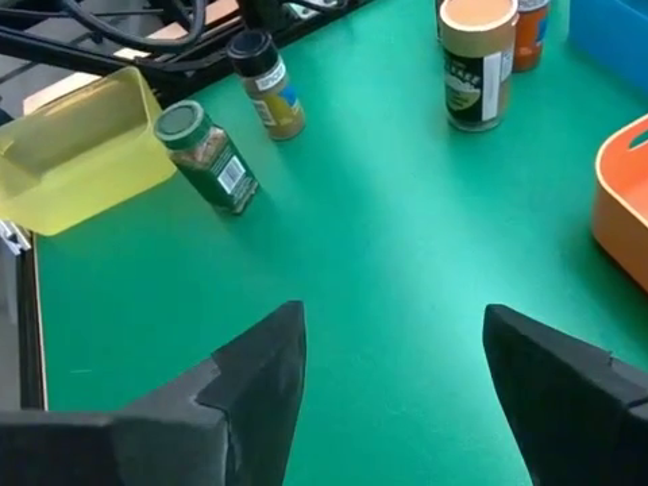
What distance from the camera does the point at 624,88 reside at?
39.4 centimetres

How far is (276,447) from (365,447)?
0.251 meters

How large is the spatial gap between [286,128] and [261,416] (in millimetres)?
419

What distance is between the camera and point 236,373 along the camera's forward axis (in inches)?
2.72

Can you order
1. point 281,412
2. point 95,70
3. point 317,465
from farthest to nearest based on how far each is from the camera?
1. point 95,70
2. point 317,465
3. point 281,412

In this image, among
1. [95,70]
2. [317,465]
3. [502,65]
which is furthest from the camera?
[95,70]

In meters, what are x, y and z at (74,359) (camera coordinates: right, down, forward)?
(-0.226, 0.106, 0.409)

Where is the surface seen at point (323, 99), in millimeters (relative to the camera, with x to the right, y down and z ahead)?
(0, -161, 490)

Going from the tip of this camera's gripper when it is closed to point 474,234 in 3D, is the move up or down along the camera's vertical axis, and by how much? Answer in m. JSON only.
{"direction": "up", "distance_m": 0.026}

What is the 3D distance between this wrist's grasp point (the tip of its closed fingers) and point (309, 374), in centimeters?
25.0

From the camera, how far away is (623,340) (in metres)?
0.291

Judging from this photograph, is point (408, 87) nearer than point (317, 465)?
No

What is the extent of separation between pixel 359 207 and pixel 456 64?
148 mm

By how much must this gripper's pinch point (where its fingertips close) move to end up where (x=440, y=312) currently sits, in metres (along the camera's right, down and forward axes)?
(0.074, 0.036, 0.229)

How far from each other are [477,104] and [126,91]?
15.21 inches

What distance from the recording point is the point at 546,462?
0.247 ft

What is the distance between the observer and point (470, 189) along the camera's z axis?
0.384 m

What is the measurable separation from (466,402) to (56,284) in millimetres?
413

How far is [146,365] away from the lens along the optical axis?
15.19 inches

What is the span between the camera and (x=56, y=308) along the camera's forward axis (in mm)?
445

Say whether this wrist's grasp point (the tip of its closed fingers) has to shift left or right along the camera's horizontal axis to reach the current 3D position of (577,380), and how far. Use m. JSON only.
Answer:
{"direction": "right", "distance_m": 0.022}

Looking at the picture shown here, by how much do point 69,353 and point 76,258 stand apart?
10.6 centimetres

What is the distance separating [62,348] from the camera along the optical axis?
1.375 ft

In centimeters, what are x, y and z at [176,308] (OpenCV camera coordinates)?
(-13.4, 6.0, 40.6)

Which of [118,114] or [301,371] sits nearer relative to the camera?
[301,371]

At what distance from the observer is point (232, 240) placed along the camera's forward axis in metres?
0.427

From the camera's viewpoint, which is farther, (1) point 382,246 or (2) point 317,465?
(1) point 382,246
